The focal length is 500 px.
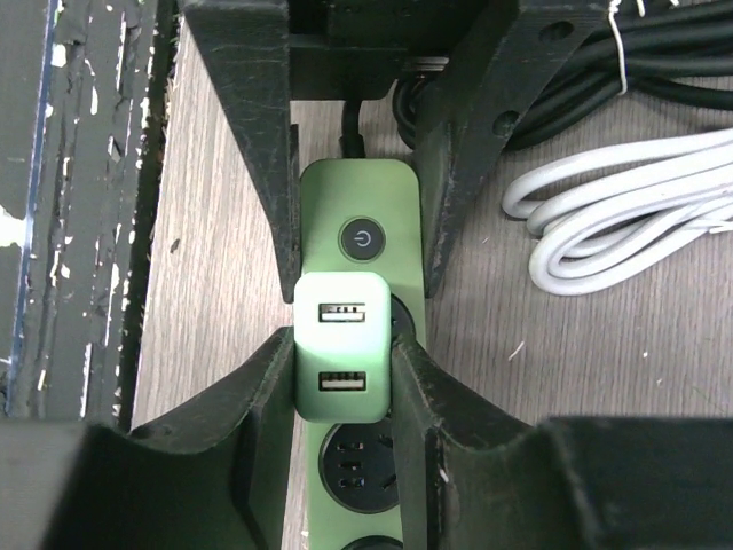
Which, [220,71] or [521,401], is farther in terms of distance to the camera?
[521,401]

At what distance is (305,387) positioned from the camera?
0.421 ft

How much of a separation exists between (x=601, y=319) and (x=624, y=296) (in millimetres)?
13

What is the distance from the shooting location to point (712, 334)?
20.0 cm

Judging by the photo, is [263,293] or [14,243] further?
[14,243]

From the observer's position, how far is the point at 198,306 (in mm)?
236

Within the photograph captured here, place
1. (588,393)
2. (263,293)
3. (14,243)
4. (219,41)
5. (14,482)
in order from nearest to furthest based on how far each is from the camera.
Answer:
1. (14,482)
2. (219,41)
3. (588,393)
4. (263,293)
5. (14,243)

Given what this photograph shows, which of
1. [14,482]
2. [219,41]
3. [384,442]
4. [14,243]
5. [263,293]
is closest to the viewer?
[14,482]

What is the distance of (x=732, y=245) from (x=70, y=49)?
323 mm

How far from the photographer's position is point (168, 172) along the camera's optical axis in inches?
9.53

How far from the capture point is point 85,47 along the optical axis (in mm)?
252

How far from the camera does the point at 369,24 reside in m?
0.136

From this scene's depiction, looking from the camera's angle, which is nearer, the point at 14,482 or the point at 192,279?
the point at 14,482

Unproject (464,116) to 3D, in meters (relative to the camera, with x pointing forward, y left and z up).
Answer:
(0.143, -0.028, 0.045)

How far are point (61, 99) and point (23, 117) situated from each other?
0.92 inches

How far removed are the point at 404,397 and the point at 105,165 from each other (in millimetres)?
215

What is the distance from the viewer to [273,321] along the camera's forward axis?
9.03 inches

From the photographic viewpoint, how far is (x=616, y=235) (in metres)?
0.200

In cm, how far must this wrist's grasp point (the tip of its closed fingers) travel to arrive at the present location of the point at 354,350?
2.0

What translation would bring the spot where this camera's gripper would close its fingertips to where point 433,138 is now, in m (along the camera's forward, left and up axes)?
(0.022, -0.031, 0.067)

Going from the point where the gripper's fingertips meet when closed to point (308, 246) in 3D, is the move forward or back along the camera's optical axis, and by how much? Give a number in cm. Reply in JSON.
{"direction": "forward", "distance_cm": 3.2}

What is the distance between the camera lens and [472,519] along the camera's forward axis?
5.7cm

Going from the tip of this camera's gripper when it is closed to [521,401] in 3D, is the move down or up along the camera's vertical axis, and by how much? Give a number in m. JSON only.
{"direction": "down", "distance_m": 0.034}

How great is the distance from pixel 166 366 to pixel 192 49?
0.157m

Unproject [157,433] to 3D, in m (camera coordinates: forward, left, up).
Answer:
(0.072, 0.031, -0.024)

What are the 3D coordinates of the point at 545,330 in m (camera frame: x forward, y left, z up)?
(0.210, -0.075, -0.023)
